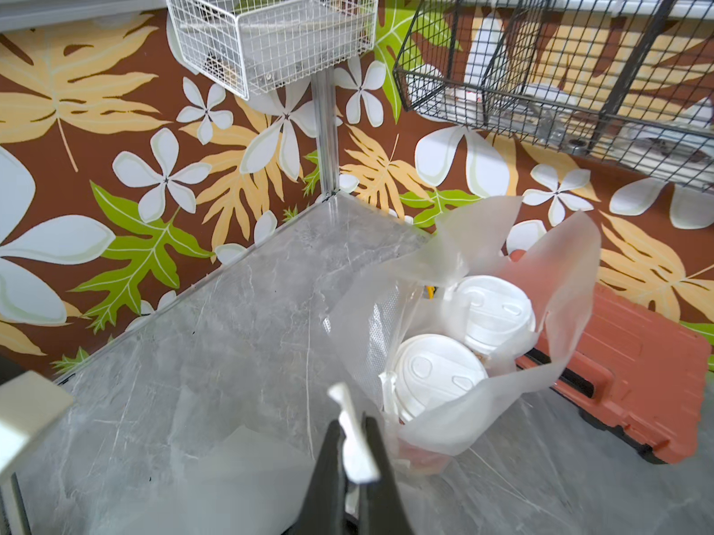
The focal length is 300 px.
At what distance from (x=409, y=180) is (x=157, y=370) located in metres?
0.572

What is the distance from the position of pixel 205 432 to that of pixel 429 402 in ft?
1.060

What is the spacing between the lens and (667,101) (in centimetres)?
35.8

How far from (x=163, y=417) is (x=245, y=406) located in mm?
115

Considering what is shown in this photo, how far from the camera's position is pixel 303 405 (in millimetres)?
422

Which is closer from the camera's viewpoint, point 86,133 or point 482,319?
point 482,319

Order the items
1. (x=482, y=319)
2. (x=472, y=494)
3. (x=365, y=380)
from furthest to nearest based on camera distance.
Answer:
1. (x=472, y=494)
2. (x=482, y=319)
3. (x=365, y=380)

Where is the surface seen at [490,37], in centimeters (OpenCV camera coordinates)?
(18.4, -29.9, 42.6)

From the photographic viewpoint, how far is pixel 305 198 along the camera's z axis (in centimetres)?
77.9

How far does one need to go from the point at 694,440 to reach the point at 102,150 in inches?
31.41

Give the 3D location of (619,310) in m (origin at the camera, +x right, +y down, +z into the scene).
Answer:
(0.383, 0.058, 0.459)

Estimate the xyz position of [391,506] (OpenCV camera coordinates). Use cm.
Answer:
(0.7, 4.8, 6.6)

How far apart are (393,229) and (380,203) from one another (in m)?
0.102

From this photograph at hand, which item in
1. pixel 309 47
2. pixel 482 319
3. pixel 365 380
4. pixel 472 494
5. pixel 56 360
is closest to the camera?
pixel 365 380

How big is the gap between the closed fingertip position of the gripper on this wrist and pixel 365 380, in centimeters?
14.8

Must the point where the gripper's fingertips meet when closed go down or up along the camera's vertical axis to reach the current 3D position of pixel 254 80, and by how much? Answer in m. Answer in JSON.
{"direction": "up", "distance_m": 0.264}

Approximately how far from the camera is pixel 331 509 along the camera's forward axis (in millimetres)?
66

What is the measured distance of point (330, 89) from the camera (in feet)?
2.125

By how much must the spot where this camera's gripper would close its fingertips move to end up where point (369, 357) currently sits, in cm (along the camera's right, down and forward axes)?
(1.3, 1.7, 14.5)

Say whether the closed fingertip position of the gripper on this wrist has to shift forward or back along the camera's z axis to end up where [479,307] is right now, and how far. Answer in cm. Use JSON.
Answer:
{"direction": "forward", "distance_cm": 21.5}

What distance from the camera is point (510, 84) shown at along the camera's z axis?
43.8cm

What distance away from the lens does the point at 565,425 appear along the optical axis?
1.344 ft

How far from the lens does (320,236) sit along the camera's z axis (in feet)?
2.184

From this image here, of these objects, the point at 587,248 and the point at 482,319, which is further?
the point at 482,319

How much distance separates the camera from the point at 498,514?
1.139 feet

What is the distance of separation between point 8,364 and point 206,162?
499 mm
